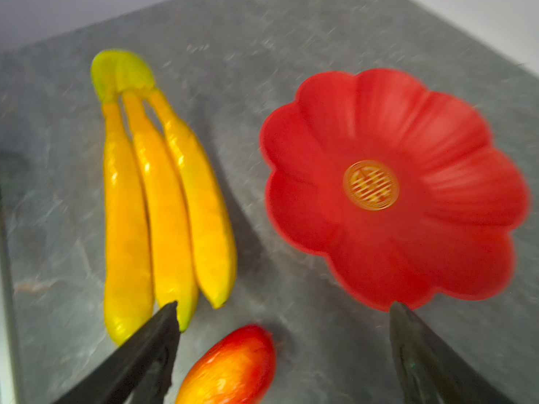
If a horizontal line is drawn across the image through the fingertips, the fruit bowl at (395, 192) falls above it.
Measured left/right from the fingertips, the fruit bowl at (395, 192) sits 5.2 inches to the right.
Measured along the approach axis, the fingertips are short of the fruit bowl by 7.0 inches.
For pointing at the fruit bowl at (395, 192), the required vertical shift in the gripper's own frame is down.
